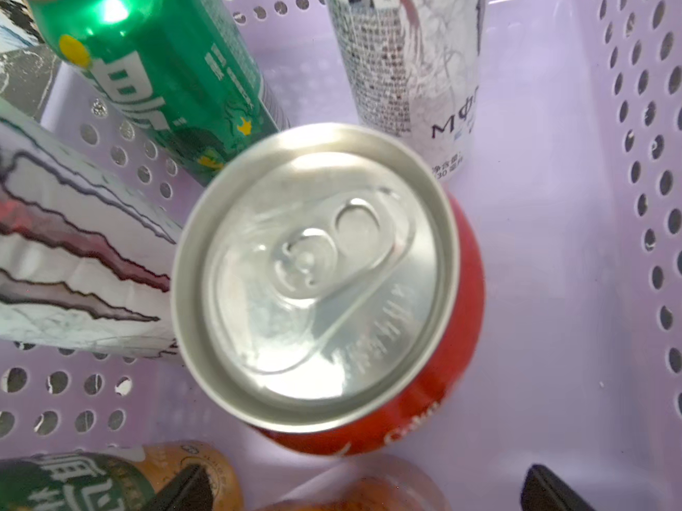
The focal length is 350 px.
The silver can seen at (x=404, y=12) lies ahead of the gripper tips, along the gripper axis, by 0.063 m.
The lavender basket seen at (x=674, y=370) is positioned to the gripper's right.
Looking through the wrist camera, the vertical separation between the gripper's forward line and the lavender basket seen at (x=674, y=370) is 0.008 m up.
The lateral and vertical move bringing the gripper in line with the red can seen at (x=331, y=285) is 0.007 m left and 0.059 m up.
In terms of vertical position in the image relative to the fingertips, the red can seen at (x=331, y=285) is further up.
